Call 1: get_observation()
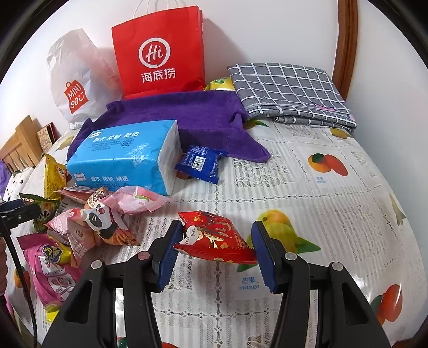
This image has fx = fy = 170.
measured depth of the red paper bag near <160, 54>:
291 mm
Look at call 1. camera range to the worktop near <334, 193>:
186 mm
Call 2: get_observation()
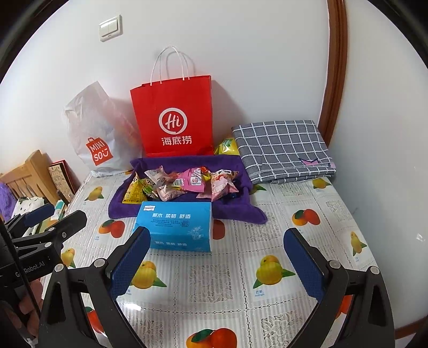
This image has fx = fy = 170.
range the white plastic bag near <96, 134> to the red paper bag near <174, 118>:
250 mm
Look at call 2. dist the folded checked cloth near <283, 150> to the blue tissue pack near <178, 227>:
416 mm
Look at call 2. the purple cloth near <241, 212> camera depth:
357 mm
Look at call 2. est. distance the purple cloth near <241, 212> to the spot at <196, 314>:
232 mm
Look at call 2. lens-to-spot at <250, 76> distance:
463 mm
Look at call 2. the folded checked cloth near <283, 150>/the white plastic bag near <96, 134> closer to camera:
the white plastic bag
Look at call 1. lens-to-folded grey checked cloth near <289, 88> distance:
360 mm
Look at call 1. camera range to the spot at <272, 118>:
317 mm
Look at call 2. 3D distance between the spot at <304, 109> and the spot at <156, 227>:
640 mm
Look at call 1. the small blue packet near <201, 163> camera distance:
201 mm
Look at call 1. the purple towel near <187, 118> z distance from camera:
322 mm
